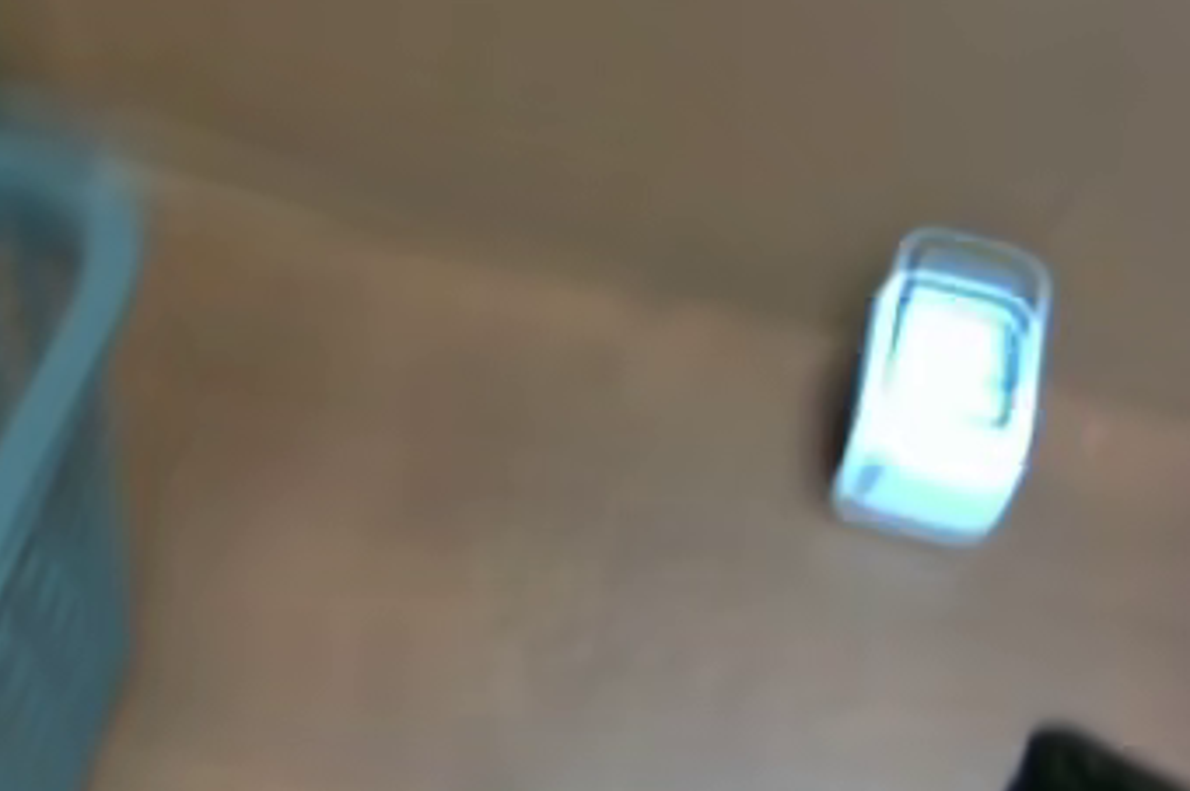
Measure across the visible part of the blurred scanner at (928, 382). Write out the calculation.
Actual span ≈ 9.6 cm
Opposite edges: (858, 367), (1036, 407)
Span in pixels = √((1036 − 858)² + (407 − 367)²) = 182 px
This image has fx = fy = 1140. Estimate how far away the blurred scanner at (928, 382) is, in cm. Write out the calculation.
Distance = focal length × actual span ÷ span in pixels = 1140 × 9.6 ÷ 182 = 60.1 cm
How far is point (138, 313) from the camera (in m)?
0.713
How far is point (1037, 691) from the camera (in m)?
0.585
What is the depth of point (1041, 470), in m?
0.670
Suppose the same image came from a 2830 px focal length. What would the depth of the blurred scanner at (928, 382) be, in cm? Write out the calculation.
Distance = focal length × actual span ÷ span in pixels = 2830 × 9.6 ÷ 182 = 149.3 cm
